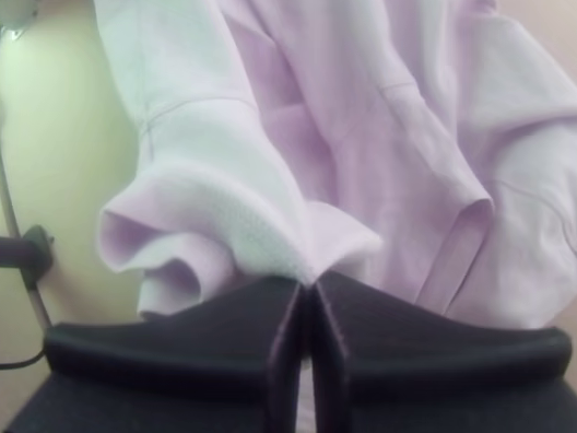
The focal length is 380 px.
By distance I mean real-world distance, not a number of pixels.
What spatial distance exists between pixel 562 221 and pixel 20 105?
504 millimetres

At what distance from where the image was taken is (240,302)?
74 mm

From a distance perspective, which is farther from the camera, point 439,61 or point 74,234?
point 74,234

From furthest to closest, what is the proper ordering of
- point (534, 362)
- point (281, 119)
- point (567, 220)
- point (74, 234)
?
1. point (74, 234)
2. point (281, 119)
3. point (567, 220)
4. point (534, 362)

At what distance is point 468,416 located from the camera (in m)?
0.036

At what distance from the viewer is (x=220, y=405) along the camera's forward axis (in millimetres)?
40

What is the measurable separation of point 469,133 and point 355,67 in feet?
0.265

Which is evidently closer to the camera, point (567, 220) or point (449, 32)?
point (567, 220)

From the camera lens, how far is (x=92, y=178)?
0.968ft

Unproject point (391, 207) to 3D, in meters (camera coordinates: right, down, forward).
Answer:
(0.056, -0.005, 0.199)

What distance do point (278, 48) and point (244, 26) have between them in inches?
1.36

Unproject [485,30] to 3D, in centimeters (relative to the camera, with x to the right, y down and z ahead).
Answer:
(12.9, -12.0, 19.9)

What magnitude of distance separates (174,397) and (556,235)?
20.1 centimetres

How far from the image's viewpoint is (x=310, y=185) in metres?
0.229

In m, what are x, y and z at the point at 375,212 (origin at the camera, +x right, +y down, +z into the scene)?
(0.048, -0.002, 0.203)

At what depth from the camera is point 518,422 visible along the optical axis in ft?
0.108

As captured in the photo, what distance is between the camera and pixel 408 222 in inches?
7.75

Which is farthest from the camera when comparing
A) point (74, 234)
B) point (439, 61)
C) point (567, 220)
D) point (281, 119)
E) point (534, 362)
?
point (74, 234)

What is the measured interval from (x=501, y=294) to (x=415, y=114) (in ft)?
0.356

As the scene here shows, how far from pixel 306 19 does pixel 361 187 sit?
136 mm

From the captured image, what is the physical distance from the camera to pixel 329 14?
0.239 metres

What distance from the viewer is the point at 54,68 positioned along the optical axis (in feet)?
1.076

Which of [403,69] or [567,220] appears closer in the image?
[567,220]
